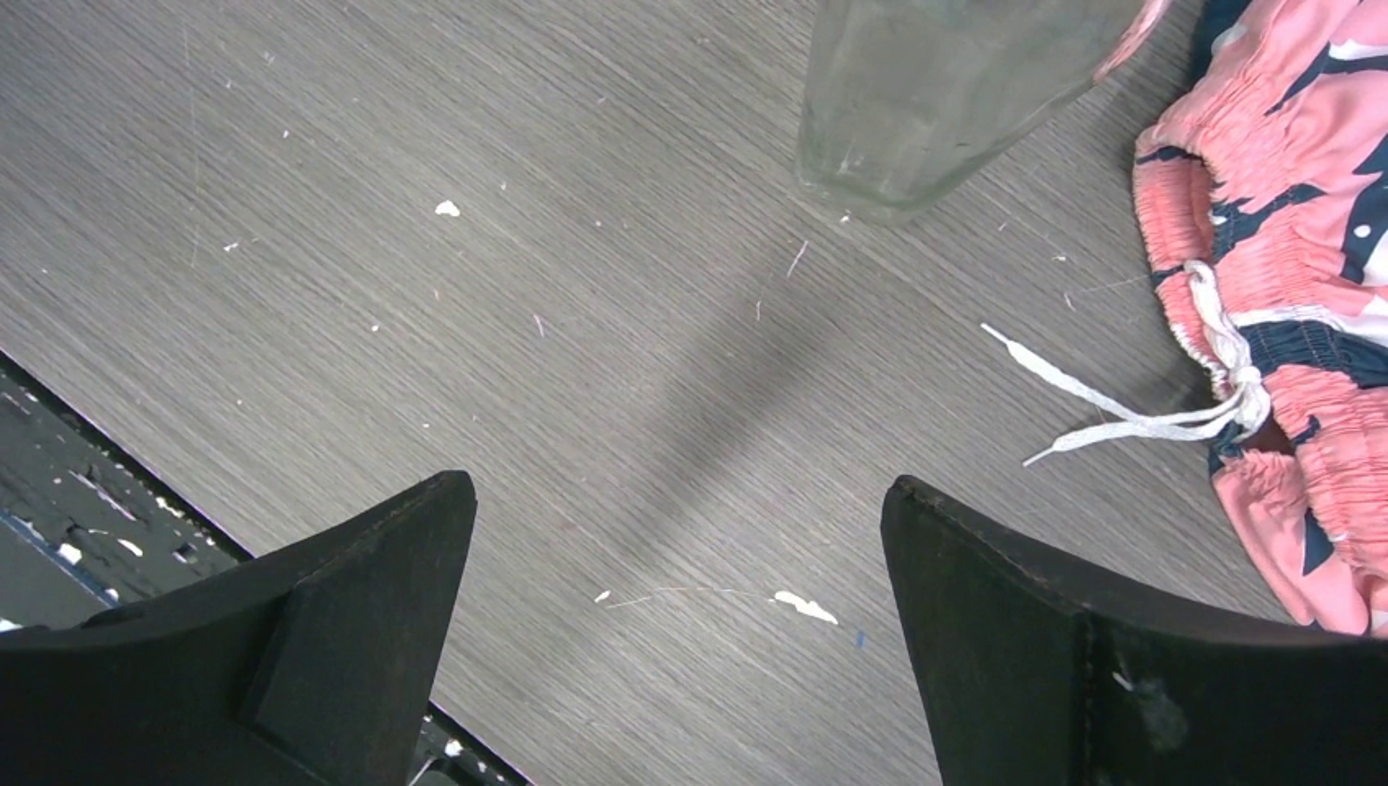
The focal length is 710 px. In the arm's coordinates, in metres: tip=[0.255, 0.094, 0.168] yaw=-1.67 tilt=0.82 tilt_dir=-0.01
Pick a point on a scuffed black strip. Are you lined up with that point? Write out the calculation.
Scuffed black strip: pixel (94, 506)
Spot straight below the gripper: (711, 422)
Offset right in the picture ≈ -0.303 m
Offset up in the picture ≈ -0.044 m
Picture right, in the arm's axes = (cos(yaw), sin(yaw)) = (cos(-1.67), sin(-1.67)) = (-0.099, -0.995)
Picture up, in the arm's axes = (-sin(yaw), cos(yaw)) = (0.995, -0.099)
Move = offset right × picture right + offset up × picture up = -0.303 × (-0.099, -0.995) + (-0.044) × (0.995, -0.099) = (-0.014, 0.306) m
Target = tip + move = (0.255, 0.094) + (-0.014, 0.306) = (0.241, 0.400) m
Length of the move = √((-0.014)² + 0.306²) = 0.306 m
Lined up (within 0.02 m)? 0.306 ≥ 0.02, so no
